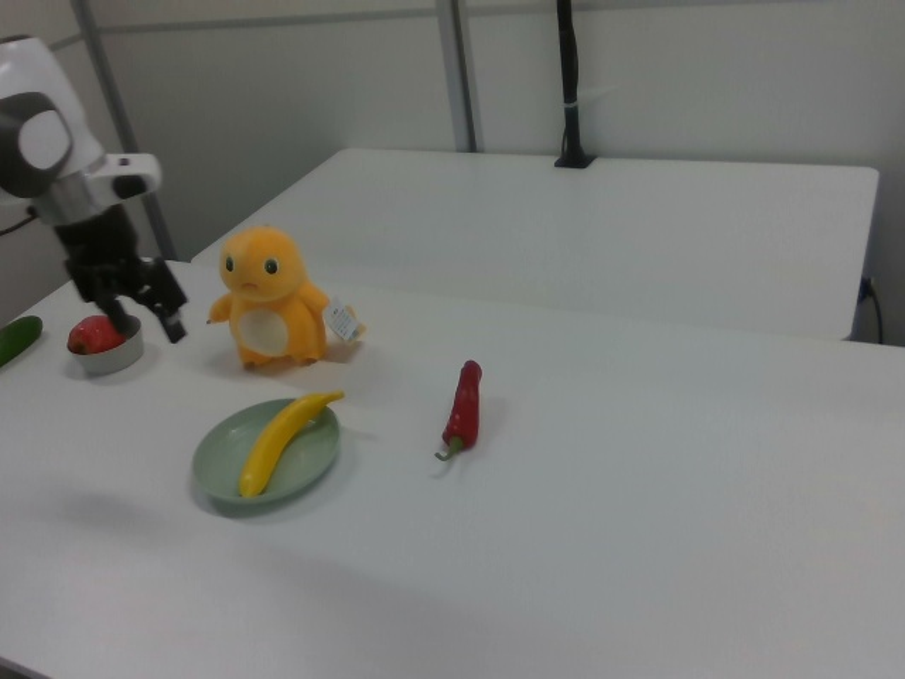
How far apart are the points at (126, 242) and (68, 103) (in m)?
0.15
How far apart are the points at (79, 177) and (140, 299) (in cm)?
14.6
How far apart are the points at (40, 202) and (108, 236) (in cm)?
7.1
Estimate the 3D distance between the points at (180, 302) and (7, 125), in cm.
25.9
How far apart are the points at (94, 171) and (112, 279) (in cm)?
12.4
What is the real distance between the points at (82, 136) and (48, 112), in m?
0.07
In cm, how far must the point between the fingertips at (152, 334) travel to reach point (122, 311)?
5.0
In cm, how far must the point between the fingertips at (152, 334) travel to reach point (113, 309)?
5.5
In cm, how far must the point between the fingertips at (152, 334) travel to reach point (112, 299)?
6.3
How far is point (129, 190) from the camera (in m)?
0.88
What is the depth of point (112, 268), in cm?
93.8
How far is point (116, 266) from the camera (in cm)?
93.2
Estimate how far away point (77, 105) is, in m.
0.85
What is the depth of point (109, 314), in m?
1.00
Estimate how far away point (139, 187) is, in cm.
88.6
